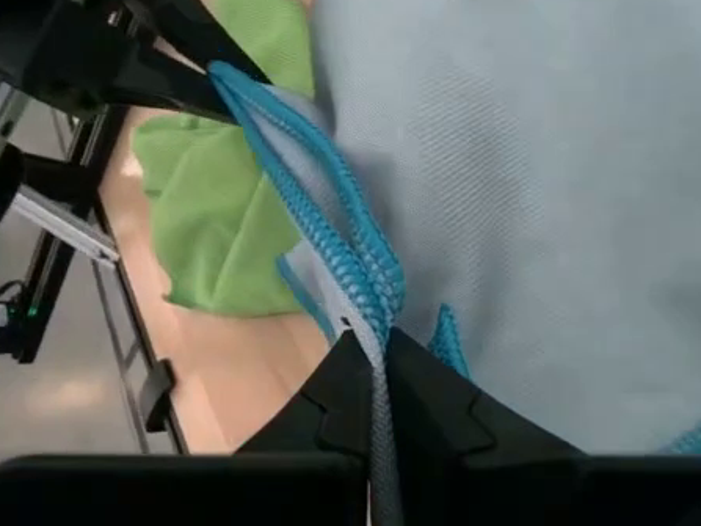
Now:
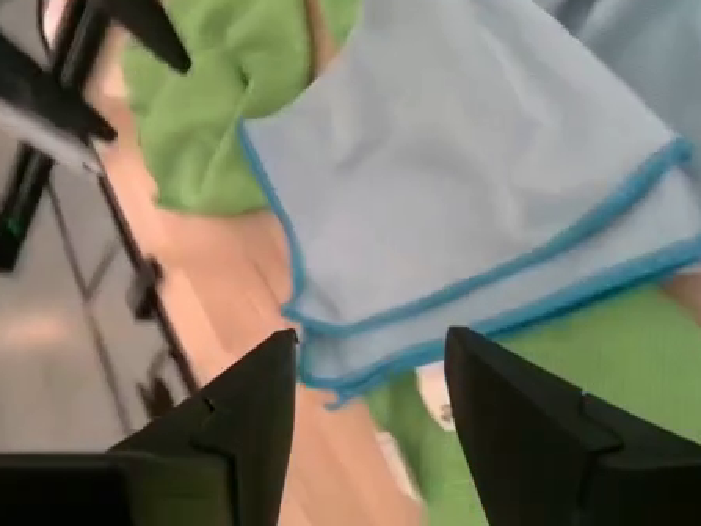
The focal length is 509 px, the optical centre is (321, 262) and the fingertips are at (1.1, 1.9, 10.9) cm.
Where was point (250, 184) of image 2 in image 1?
[268, 284]
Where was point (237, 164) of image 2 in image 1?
[251, 267]
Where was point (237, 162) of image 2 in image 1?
[252, 266]
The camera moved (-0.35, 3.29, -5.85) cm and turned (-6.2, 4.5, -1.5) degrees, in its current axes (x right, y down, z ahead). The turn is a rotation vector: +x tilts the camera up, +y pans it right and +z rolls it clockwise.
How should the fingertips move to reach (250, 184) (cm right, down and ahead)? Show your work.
In image 1: (268, 284)
Lens distortion: small
Without the rotation = (268, 284) rotated by (6.2, -4.5, 1.5) degrees = (227, 227)
Disparity in y = 227 − 184 = 43 px
Pixels from centre = 227 − 262 = -35 px
Depth = (focal length × move down − pixels from centre × move ahead) ÷ disparity = (509 × 3.29 − (-35) × (-5.85)) ÷ 43 = (1674.61 − 204.75) ÷ 43 = 1469.86 ÷ 43 = 34.2 cm
Right of the camera = (x − centre x) × depth ÷ focal length = (250 − 321) × 34.2 ÷ 509 = -4.8 cm
Down from the camera = (y − centre y) × depth ÷ focal length = (184 − 262) × 34.2 ÷ 509 = -5.2 cm
From the fingertips = (right, down, depth) − fingertips = (-4.8, -5.2, 34.2) − (1.1, 1.9, 10.9) = (-5.9, -7.1, 23.3) cm
Would closing now pinch that exact spot? no
